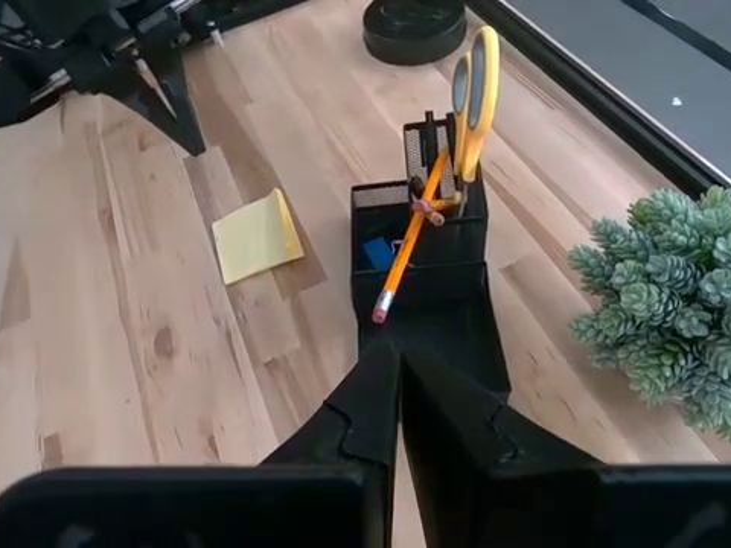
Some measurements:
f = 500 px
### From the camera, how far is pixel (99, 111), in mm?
609 mm

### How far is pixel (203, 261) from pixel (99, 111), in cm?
30.1 cm

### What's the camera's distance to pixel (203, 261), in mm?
461 mm

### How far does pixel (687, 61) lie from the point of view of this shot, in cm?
181.4 cm

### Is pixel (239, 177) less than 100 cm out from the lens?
yes

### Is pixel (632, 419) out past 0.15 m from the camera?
yes

